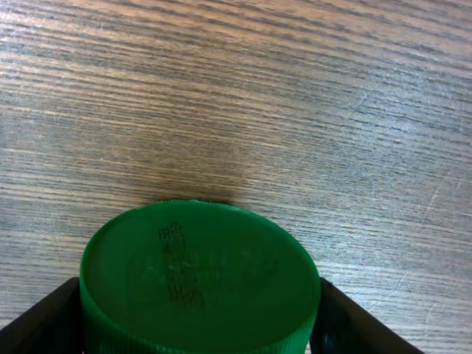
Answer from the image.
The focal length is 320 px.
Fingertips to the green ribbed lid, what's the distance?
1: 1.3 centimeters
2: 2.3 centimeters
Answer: 1
